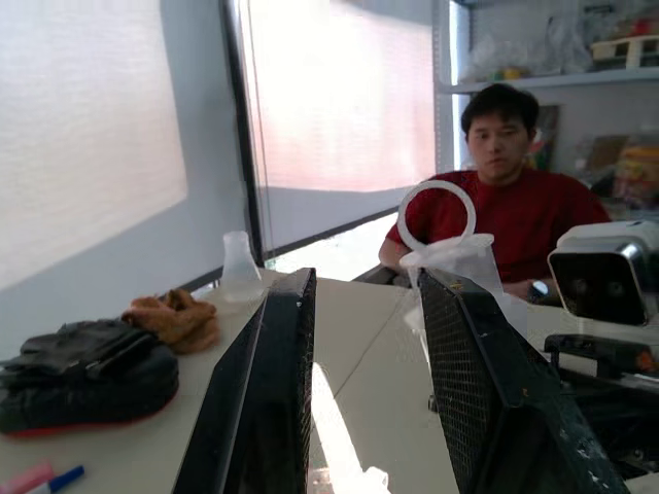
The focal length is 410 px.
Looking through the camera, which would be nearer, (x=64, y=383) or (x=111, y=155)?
(x=64, y=383)

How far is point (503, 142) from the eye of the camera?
1.08m

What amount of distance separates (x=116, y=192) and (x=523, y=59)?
151.4 cm

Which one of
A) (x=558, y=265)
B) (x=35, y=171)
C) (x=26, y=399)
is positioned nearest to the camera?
(x=558, y=265)

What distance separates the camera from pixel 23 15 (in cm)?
70.6

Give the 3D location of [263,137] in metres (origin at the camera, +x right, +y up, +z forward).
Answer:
(-0.191, 0.324, 1.199)

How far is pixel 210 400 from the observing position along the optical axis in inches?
2.40

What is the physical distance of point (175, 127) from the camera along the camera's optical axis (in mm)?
984

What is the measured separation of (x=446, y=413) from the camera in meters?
0.08

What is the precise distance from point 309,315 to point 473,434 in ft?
0.12

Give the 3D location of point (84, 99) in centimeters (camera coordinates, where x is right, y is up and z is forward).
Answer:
(-48.4, 29.6, 80.5)

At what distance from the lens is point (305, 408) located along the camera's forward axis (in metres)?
0.07

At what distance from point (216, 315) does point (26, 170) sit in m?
0.44

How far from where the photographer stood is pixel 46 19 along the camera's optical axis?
28.97 inches

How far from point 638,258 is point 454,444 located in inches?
6.35

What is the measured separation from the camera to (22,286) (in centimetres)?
73.7

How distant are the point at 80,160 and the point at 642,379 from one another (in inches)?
36.48

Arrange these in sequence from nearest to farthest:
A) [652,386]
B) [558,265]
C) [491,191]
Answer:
[652,386] → [558,265] → [491,191]

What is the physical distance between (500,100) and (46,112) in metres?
1.06

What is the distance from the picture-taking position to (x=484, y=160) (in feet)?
3.70

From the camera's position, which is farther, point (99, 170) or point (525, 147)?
point (525, 147)

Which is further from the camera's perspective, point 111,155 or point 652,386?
point 111,155

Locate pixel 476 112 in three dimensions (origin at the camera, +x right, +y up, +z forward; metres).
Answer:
(0.412, 0.375, 1.128)
